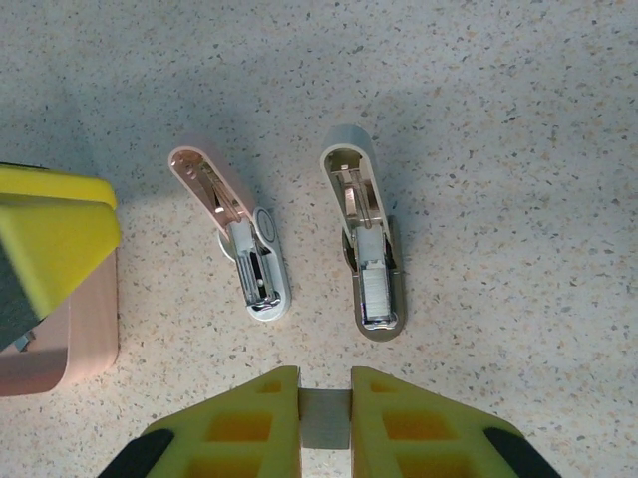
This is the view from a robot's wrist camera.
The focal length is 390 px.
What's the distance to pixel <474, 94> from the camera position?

8.6 in.

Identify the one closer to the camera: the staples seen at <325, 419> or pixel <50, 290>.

The staples seen at <325, 419>.

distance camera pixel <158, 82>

11.6 in.

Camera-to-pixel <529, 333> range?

7.6 in.

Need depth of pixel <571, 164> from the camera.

7.7 in.

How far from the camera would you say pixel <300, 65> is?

10.1 in.

